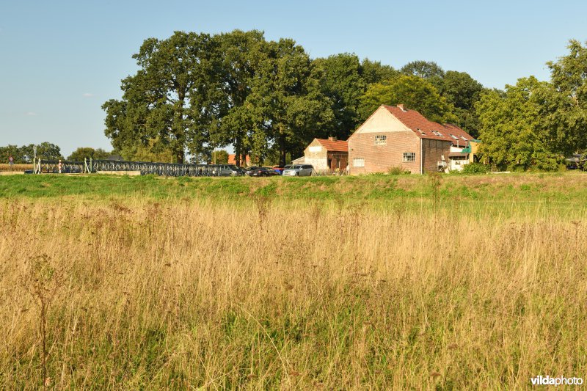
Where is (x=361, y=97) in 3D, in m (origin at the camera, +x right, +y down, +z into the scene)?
(10.48, -15.06, 73.88)

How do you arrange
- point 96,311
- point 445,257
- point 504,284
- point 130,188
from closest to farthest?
1. point 96,311
2. point 504,284
3. point 445,257
4. point 130,188

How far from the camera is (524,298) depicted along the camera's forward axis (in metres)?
5.67

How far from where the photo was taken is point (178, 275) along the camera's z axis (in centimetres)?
609

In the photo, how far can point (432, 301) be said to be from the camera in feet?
18.2

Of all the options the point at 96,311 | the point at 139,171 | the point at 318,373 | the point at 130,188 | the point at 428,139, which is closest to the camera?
the point at 318,373

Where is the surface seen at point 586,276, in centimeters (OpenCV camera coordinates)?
(385, 106, 629)

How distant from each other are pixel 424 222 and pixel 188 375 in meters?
6.95

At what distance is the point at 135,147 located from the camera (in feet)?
174

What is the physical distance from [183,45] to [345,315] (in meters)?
54.6

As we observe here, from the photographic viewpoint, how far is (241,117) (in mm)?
57594

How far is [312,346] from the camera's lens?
14.3 feet

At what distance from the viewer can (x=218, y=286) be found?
573 cm

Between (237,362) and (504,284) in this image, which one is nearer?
(237,362)

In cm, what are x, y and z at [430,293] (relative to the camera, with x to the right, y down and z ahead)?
(168, 121, 587)

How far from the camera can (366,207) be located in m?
14.6

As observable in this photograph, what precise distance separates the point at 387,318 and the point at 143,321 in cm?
252

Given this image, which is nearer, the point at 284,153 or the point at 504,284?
the point at 504,284

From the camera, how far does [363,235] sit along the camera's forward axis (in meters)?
8.30

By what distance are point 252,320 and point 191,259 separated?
184cm

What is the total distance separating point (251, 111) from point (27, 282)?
5372cm

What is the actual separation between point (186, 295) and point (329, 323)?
1713 millimetres

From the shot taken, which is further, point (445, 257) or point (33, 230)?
point (33, 230)
